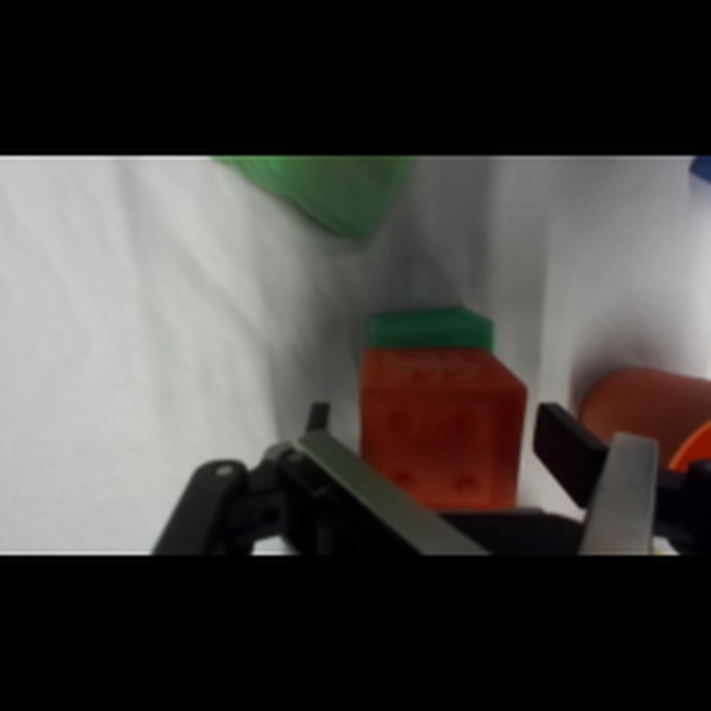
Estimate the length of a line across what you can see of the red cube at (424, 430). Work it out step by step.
Actual span ≈ 5.2 cm
Opposite edges: (363, 430), (522, 430)
Apparent span = 522 - 363 = 159 px
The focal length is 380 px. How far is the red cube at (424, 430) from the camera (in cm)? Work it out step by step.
Depth = focal length · actual span / apparent span = 380 · 5.2 / 159 = 12.4 cm
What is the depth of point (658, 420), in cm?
17.9
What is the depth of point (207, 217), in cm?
21.1
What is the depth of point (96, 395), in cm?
23.6
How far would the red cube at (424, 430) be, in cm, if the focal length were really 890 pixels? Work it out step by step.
Depth = focal length · actual span / apparent span = 890 · 5.2 / 159 = 29.1 cm
